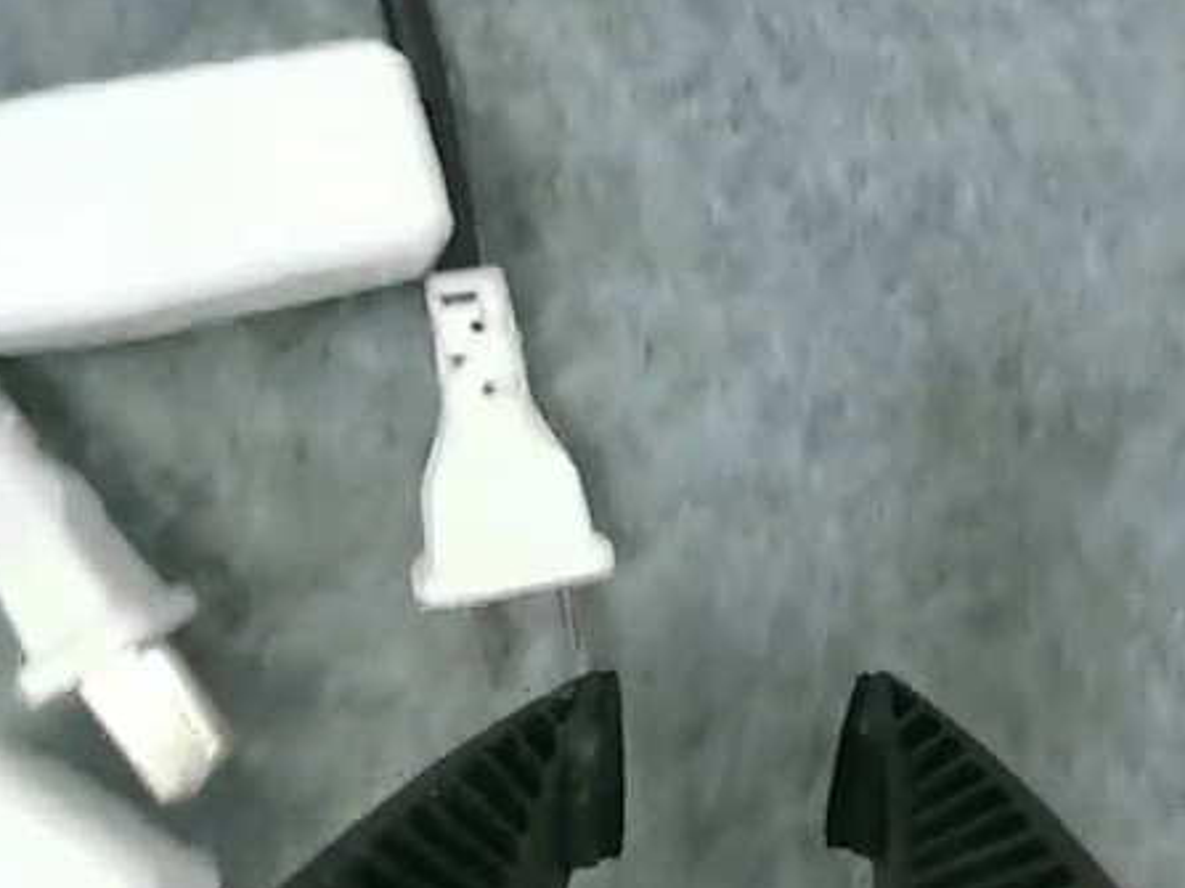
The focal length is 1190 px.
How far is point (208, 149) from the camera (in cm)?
11.8
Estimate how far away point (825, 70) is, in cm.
17.1
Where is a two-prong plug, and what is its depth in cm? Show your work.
Pixel: (502, 486)
Opposite edges: (450, 270), (518, 595)
Apparent span = √((518 - 450)² + (595 - 270)²) = 332 px
Physical span ≈ 4.1 cm
Depth = focal length · physical span / apparent span = 1190 · 4.1 / 332 = 14.7 cm
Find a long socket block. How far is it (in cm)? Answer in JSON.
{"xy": [157, 181], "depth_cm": 11.7}
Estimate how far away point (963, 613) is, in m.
0.19
